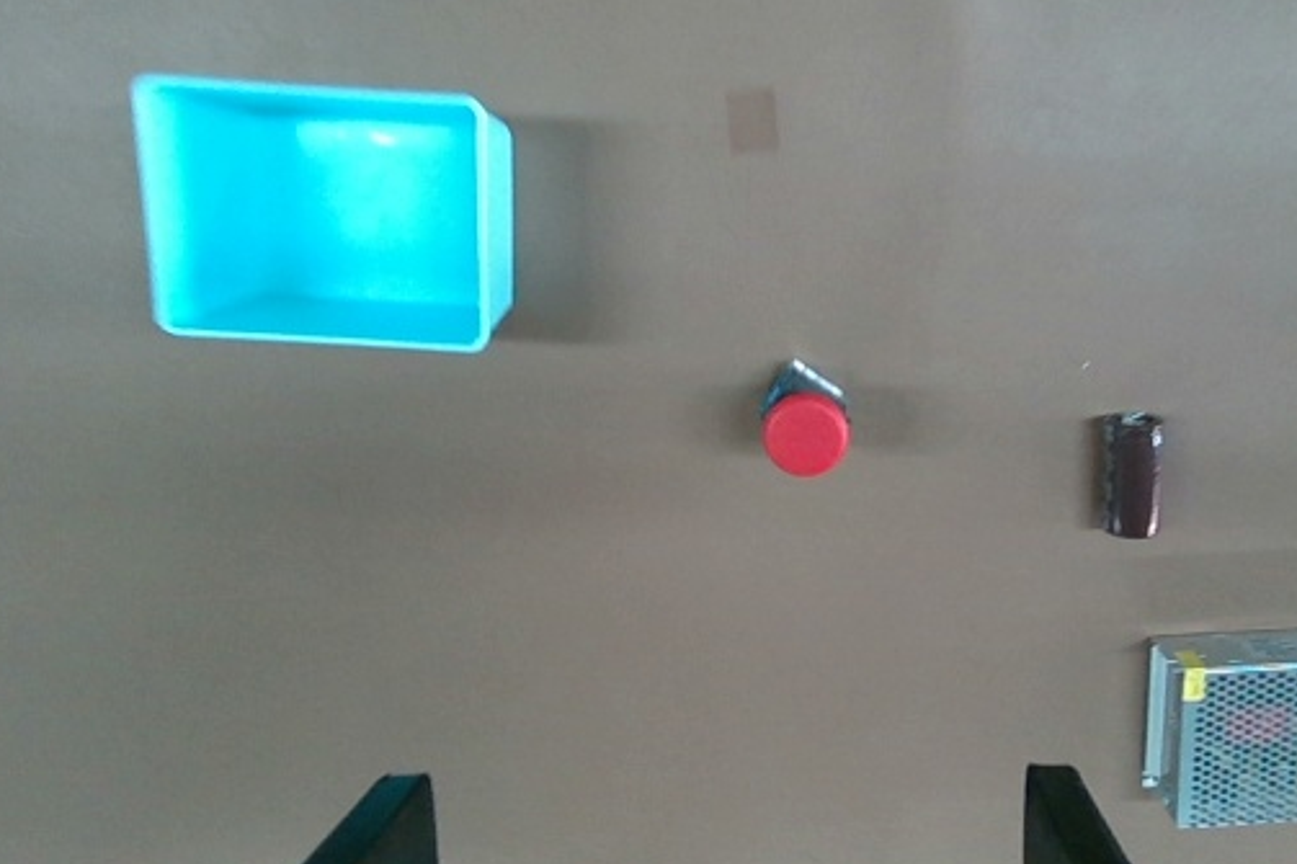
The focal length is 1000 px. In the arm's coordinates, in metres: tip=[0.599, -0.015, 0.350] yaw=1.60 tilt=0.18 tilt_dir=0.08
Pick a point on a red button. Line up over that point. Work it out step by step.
Red button: at (805, 429)
Where the gripper would land: (771, 352)
Error right in the picture ~ 0.016 m
Error up in the picture ~ -0.019 m
Picture right, in the arm's axes = (cos(yaw), sin(yaw)) = (cos(1.60), sin(1.60)) = (-0.029, 1.000)
Picture up, in the arm's axes = (-sin(yaw), cos(yaw)) = (-1.000, -0.029)
Move = error right * picture right + error up * picture up = 0.016 * (-0.029, 1.000) + (-0.019) * (-1.000, -0.029) = (0.019, 0.017) m
Goal = tip + move = (0.599, -0.015) + (0.019, 0.017) = (0.618, 0.002) m
Distance to move = sqrt(0.019**2 + 0.017**2) = 0.025 m
Lined up already (within 0.02 m)? 0.025 >= 0.02, so no
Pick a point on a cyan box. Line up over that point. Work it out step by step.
Cyan box: at (331, 326)
Where the gripper would land: (771, 352)
Error right in the picture ~ -0.202 m
Error up in the picture ~ 0.028 m
Picture right, in the arm's axes = (cos(yaw), sin(yaw)) = (cos(1.60), sin(1.60)) = (-0.029, 1.000)
Picture up, in the arm's axes = (-sin(yaw), cos(yaw)) = (-1.000, -0.029)
Move = error right * picture right + error up * picture up = -0.202 * (-0.029, 1.000) + 0.028 * (-1.000, -0.029) = (-0.022, -0.203) m
Goal = tip + move = (0.599, -0.015) + (-0.022, -0.203) = (0.577, -0.218) m
Distance to move = sqrt((-0.022)**2 + (-0.203)**2) = 0.204 m
Lined up already (within 0.02 m)? 0.204 >= 0.02, so no
